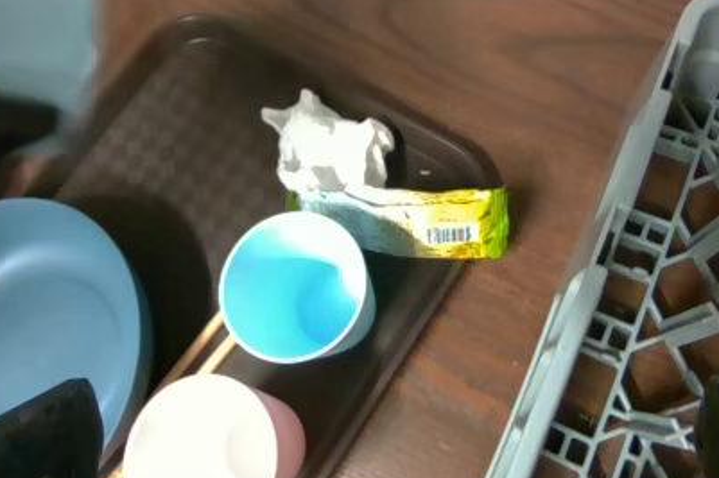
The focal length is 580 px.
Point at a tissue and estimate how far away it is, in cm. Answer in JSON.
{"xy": [332, 147], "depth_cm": 37.7}
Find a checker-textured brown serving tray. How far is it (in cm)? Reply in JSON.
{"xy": [165, 174], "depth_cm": 42.3}
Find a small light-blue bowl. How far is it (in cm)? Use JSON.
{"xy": [6, 314], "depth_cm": 40.3}
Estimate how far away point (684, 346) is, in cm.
33.0
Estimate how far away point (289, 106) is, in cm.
42.6
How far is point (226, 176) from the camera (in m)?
0.41
